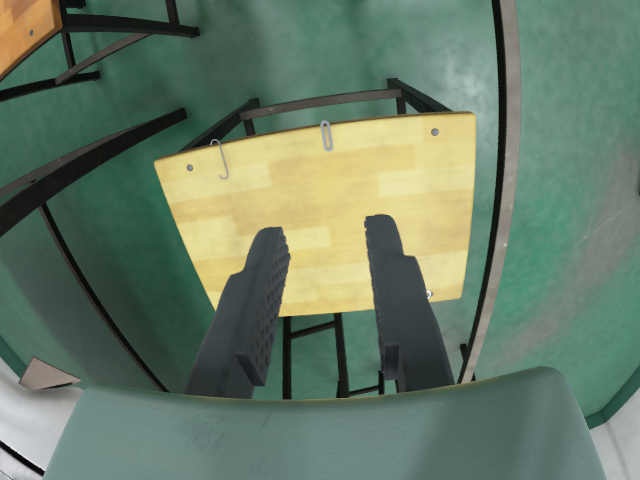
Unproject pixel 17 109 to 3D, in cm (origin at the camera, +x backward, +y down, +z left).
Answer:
(-65.1, -45.1, 104.5)

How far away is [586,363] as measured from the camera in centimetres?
124.3

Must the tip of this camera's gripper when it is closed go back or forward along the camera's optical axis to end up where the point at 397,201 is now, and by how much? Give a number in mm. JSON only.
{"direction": "forward", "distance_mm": 181}

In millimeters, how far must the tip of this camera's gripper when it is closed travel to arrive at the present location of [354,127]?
174

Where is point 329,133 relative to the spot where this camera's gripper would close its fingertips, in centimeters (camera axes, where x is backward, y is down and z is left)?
(-14.5, -9.0, -0.6)

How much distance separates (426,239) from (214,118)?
23.84 inches

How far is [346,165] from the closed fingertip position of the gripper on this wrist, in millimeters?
176

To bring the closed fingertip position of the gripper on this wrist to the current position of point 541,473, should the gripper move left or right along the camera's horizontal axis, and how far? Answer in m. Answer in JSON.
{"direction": "right", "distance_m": 0.023}

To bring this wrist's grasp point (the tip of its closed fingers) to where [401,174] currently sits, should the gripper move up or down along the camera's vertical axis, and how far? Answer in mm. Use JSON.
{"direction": "up", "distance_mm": 56}

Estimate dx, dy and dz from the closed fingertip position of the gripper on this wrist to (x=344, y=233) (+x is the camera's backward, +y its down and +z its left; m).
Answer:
(-0.204, 0.002, -0.024)

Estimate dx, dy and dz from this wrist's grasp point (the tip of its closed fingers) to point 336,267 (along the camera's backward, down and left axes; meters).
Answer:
(-0.230, 0.041, -0.016)

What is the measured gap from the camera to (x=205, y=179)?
0.311 metres

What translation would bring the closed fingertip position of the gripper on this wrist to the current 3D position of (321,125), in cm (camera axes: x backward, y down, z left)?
(-14.1, -9.6, 0.2)

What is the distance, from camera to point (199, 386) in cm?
6.1

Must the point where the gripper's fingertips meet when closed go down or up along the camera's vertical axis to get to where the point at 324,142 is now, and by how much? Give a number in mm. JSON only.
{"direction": "up", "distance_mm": 82}

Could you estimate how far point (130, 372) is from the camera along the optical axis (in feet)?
4.590

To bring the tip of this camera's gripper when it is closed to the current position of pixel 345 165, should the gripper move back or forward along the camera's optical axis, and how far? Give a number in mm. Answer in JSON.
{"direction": "forward", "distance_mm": 163}

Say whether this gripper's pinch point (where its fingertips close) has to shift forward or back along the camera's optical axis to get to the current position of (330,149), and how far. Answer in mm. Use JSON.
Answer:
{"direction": "forward", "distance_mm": 153}
